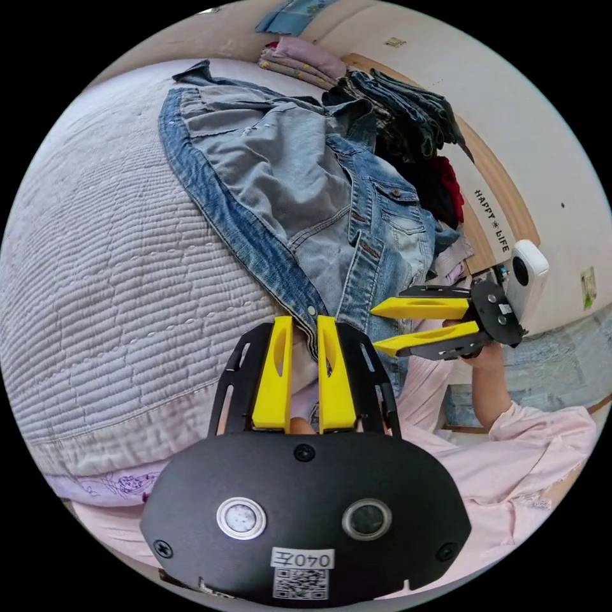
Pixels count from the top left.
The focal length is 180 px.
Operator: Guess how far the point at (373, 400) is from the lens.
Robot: Approximately 6.8 centimeters
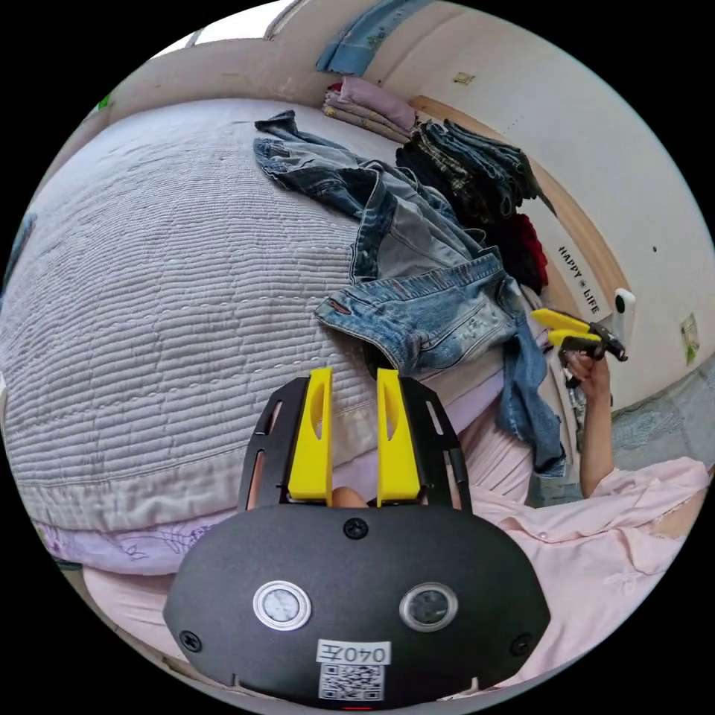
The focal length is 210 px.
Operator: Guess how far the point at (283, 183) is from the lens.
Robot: Approximately 25.6 centimeters
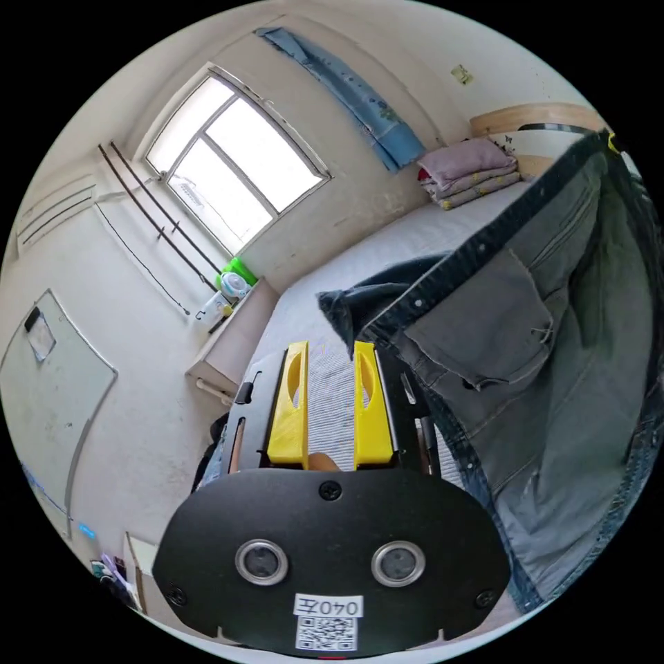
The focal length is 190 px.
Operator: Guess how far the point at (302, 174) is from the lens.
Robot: Approximately 145.3 centimeters
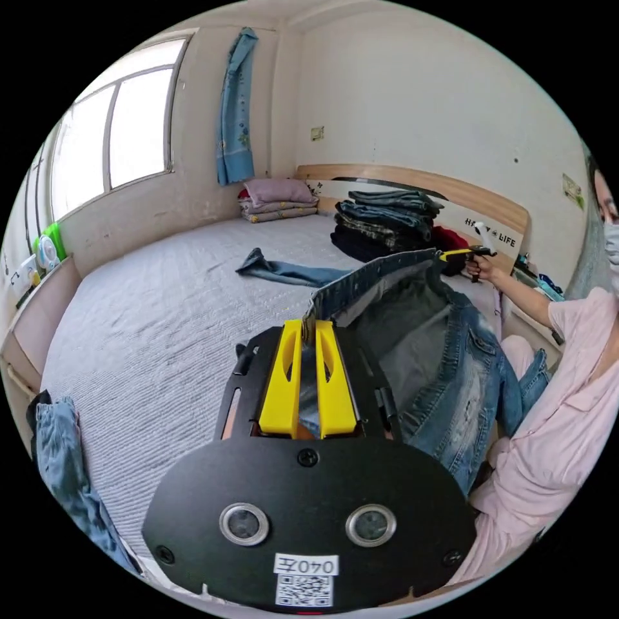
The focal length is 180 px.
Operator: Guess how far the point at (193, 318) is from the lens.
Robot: Approximately 47.2 centimeters
